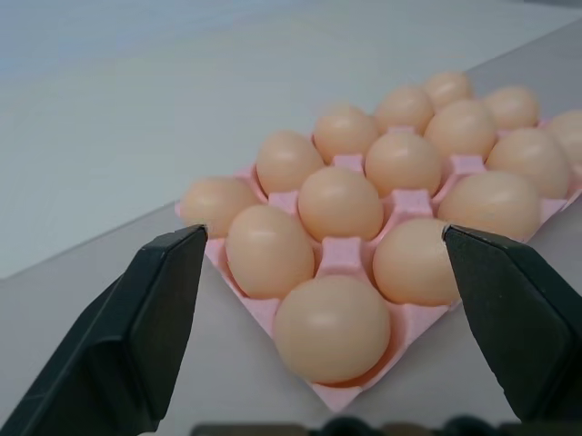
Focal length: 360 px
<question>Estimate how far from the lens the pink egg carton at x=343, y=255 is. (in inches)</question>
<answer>6.1 inches</answer>
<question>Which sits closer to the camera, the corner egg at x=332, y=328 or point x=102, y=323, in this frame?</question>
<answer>point x=102, y=323</answer>
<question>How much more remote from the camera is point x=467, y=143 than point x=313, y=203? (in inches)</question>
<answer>1.3 inches</answer>
